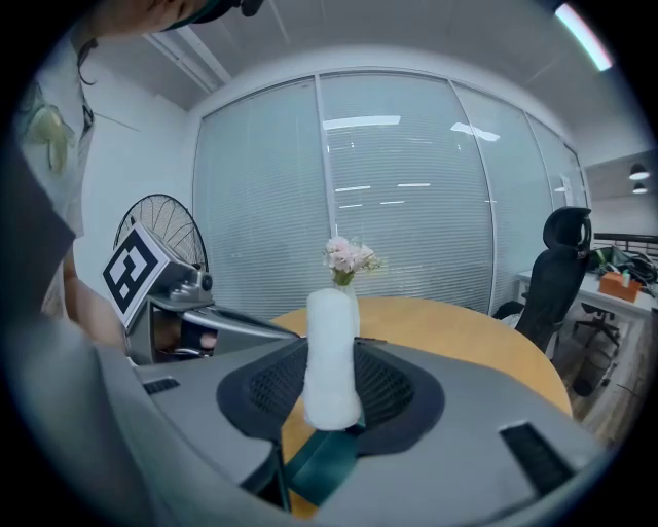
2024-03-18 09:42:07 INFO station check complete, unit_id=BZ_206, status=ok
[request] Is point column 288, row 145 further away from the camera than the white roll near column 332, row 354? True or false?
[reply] true
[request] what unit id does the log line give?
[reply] the unit id is BZ_206.
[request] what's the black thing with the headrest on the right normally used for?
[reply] sitting on
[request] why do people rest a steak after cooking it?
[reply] resting lets the juices settle so the meat stays moist when you cut it.
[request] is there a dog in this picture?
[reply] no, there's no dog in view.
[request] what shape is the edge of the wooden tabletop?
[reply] the tabletop has a rounded, curved edge.
